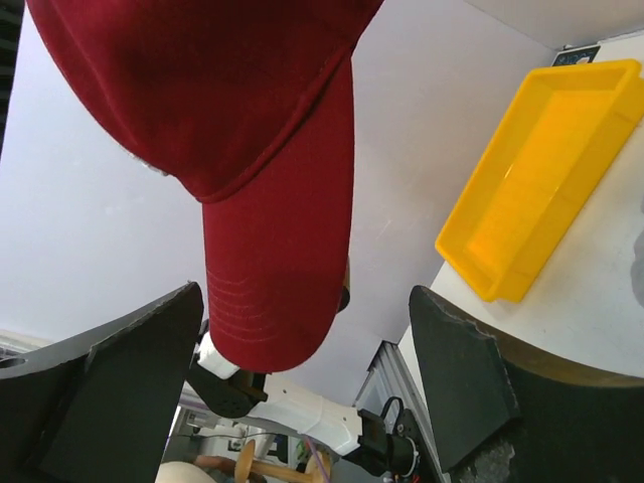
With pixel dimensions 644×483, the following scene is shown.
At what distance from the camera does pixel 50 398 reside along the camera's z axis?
66 millimetres

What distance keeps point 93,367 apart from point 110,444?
20 millimetres

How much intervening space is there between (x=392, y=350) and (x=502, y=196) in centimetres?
44.3

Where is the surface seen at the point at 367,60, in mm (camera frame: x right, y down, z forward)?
(90, -370, 778)

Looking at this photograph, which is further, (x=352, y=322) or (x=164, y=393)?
(x=352, y=322)

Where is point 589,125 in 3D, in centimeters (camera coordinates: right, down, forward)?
(41.4, -19.0, 60.5)

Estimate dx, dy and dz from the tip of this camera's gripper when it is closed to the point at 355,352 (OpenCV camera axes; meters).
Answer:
(0.092, 0.254, 0.865)

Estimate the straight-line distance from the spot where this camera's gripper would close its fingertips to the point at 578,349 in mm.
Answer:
491

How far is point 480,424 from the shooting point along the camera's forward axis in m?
0.082

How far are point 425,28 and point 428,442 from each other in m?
0.781

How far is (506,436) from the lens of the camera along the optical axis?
0.071m

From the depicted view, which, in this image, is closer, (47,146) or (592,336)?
(592,336)

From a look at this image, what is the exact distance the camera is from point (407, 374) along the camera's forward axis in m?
0.865

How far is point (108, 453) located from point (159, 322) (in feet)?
0.112

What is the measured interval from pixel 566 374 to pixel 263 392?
1.874ft

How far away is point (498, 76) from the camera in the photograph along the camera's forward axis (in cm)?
80.5

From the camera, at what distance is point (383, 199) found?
87.9cm

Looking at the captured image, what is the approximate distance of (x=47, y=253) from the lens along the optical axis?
0.866 m

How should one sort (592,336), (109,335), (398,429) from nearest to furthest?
1. (109,335)
2. (592,336)
3. (398,429)

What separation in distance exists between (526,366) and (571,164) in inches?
22.53

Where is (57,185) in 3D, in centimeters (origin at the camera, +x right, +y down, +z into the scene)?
(-56.2, -13.2, 82.9)

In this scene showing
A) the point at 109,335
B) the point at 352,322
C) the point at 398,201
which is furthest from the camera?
the point at 352,322

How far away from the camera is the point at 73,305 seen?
911mm

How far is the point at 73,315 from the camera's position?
919 millimetres

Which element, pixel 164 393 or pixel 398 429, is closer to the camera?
pixel 164 393

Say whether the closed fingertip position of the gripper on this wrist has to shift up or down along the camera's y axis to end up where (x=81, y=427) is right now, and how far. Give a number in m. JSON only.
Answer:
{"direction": "down", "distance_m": 0.018}

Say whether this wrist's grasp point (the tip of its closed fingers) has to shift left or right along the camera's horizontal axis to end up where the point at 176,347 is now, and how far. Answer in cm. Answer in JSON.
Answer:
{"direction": "left", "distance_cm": 3.9}
